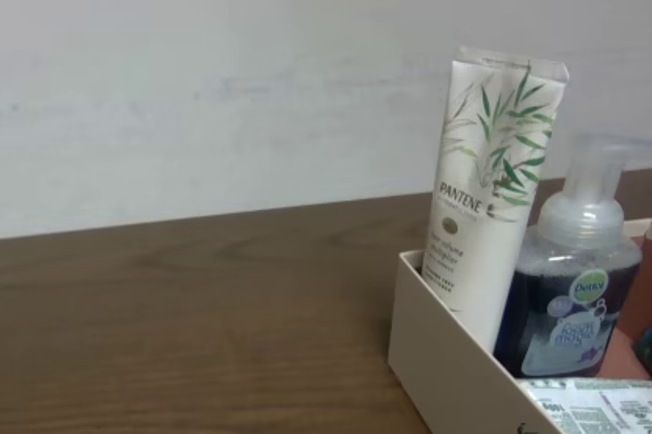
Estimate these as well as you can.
**Question:** How long is the white tube near (507, 86) in actual size?
A. 21.2 cm B. 35.7 cm C. 12.6 cm
**Answer:** C. 12.6 cm

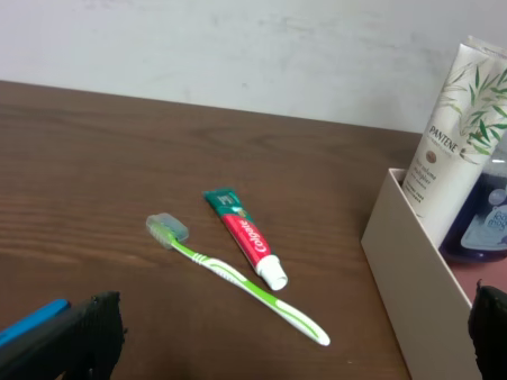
**Question:** How long is the tube near (492, 77) in actual size?
A. 2.8 cm B. 12.7 cm C. 6.0 cm D. 1.3 cm
**Answer:** B. 12.7 cm

